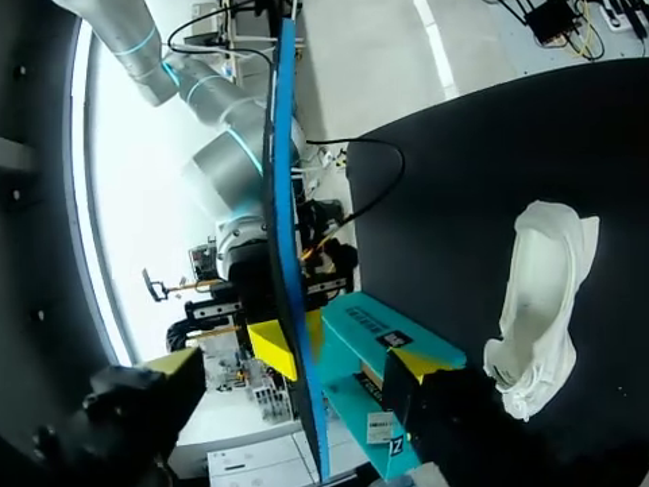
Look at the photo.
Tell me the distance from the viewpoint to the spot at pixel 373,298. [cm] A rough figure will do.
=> 71 centimeters
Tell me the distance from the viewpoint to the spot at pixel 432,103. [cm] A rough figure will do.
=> 128 centimeters
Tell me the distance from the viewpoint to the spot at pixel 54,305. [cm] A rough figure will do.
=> 194 centimeters
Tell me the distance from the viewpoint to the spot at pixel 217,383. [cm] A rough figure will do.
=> 316 centimeters
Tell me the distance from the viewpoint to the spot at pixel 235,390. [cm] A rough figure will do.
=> 323 centimeters
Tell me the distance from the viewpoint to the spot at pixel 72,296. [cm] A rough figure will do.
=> 208 centimeters
